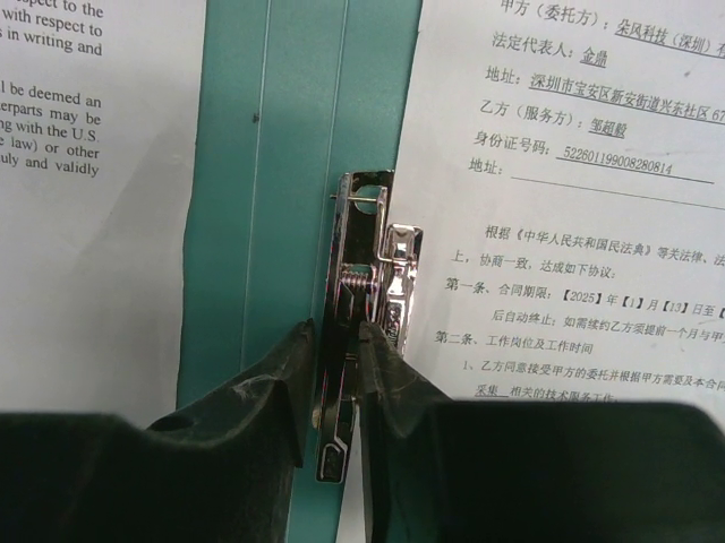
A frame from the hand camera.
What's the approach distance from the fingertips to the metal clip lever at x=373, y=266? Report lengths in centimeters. 1.0cm
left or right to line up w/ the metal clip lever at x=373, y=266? right
